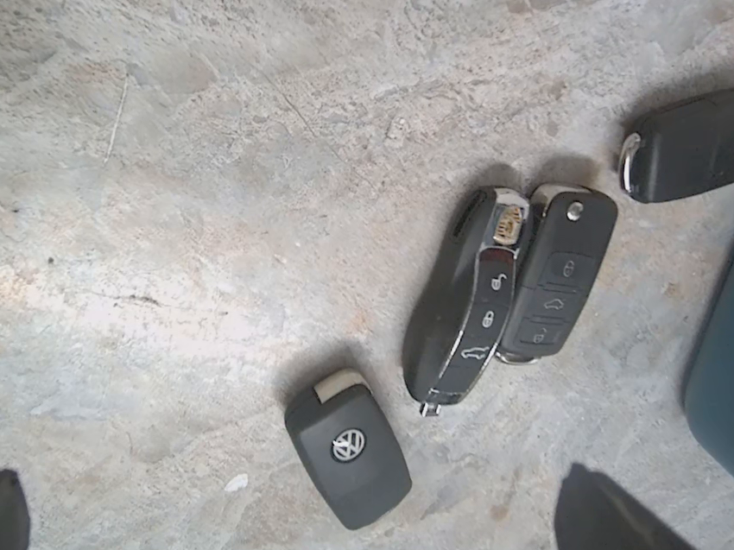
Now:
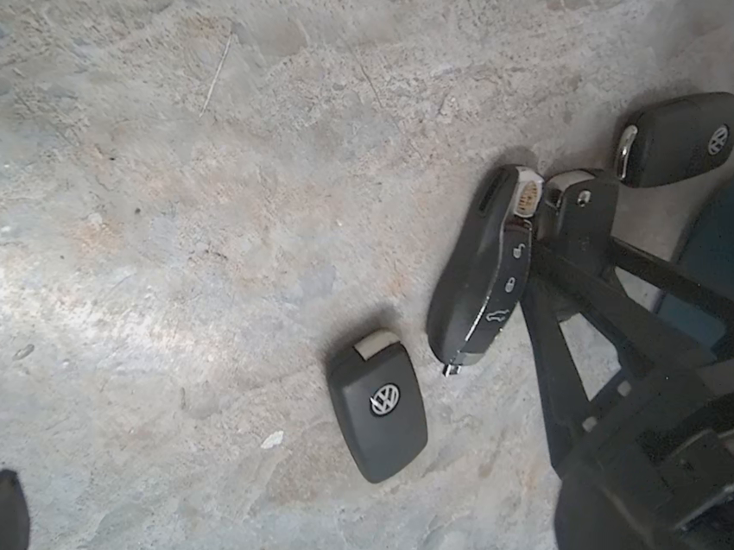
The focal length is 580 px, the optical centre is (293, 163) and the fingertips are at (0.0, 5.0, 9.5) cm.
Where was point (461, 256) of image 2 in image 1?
[435, 286]
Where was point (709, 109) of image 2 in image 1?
out of view
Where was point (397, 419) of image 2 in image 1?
[365, 465]
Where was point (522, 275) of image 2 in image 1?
[502, 307]
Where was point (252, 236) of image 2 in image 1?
[182, 278]
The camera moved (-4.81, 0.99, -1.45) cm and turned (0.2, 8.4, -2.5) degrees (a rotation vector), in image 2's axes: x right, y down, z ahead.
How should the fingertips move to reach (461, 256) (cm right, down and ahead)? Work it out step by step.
In image 1: (435, 286)
Lens distortion: small
Without the rotation = (435, 286) rotated by (-0.2, -8.4, 2.5) degrees = (342, 289)
Parallax in x = 342 − 461 = -119 px
Pixels from centre = 342 − 293 = 49 px
Depth = (focal length × move right − pixels from centre × move ahead) / parallax = (580 × (-4.81) − 49 × (-1.45)) / (-119) = (-2789.8 − (-71.05)) / (-119) = -2718.75 / (-119) = 22.8 cm
Right of the camera ≈ 6.6 cm
Down from the camera ≈ 3.4 cm
Offset = (right, down, depth) − fingertips = (6.6, 3.4, 22.8) − (0.0, 5.0, 9.5) = (6.6, -1.6, 13.3) cm
If I closed now, would that point be between the fingertips? no
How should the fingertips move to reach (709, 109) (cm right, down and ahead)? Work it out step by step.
In image 1: out of view, so can't triangulate
Depth by eye ≈ 24.4 cm
Right of the camera = (x − centre x) × depth / focal length = (709 − 293) × 24.4 / 580 = 17.5 cm
Down from the camera = (y − centre y) × depth / focal length = (109 − 163) × 24.4 / 580 = -2.3 cm
Offset = (right, down, depth) − fingertips = (17.5, -2.3, 24.4) − (0.0, 5.0, 9.5) = (17.5, -7.3, 14.9) cm
If I closed now, would that point be between the fingertips? no
